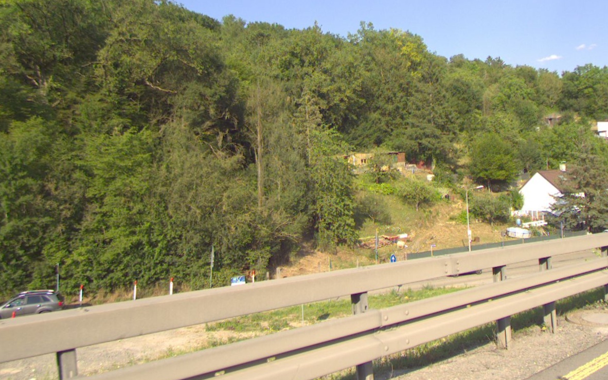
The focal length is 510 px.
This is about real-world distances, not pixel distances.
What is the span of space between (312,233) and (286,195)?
8.92 meters

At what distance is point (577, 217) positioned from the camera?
59133 millimetres

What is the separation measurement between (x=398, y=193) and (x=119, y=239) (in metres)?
42.2

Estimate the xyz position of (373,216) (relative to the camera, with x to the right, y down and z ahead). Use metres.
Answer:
(8.06, 2.95, 58.70)

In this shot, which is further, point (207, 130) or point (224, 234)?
point (207, 130)

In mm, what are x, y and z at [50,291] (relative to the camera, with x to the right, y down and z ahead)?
(-15404, 5941, 31194)

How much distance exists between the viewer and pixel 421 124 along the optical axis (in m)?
78.2

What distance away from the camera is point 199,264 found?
38.3 metres

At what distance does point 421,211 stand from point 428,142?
14.0 m

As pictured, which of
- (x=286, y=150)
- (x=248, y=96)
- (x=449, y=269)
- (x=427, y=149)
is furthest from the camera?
(x=427, y=149)

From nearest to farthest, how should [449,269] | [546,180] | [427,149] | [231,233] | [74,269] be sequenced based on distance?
1. [74,269]
2. [231,233]
3. [449,269]
4. [546,180]
5. [427,149]

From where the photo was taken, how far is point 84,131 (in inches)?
1686

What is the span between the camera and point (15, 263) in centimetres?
3446

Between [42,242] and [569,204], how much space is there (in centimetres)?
5474

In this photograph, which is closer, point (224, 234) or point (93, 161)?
point (93, 161)

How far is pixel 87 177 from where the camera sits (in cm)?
3562

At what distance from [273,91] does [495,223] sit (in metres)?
33.1

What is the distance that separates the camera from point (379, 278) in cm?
4301

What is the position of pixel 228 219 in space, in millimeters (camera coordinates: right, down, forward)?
(-5866, 2211, 39581)

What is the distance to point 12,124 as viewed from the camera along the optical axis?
35.2 meters

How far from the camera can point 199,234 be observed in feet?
123

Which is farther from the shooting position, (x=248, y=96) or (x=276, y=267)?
(x=248, y=96)

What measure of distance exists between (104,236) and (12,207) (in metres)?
5.96
